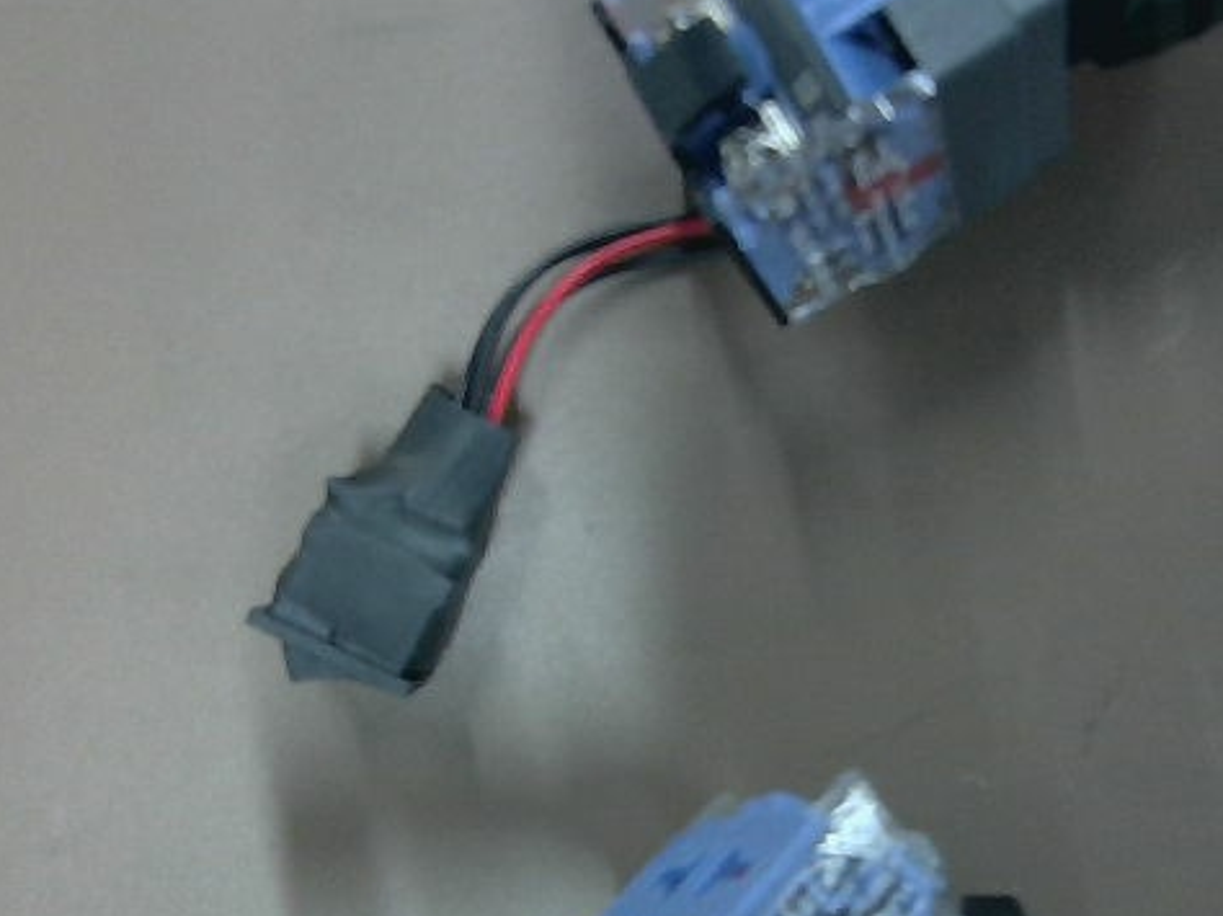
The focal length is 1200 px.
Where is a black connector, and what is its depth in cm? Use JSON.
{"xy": [370, 599], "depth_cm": 14.3}
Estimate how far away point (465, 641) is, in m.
0.158
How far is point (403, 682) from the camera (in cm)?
14.4
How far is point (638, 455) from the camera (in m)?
0.156
